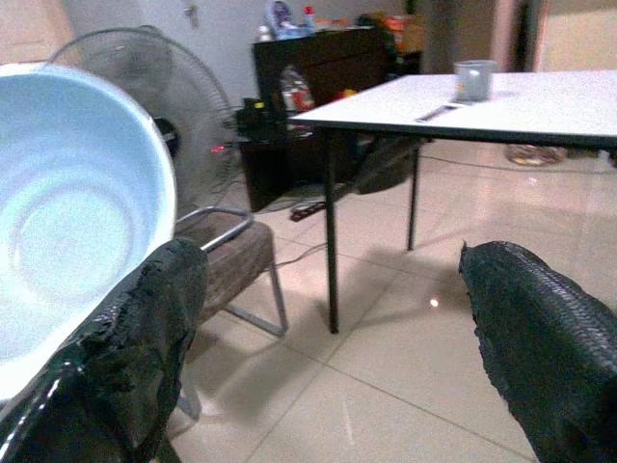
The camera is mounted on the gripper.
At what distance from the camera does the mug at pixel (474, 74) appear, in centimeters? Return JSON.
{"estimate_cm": 83.2}

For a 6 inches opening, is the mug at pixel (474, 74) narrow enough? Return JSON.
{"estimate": true}

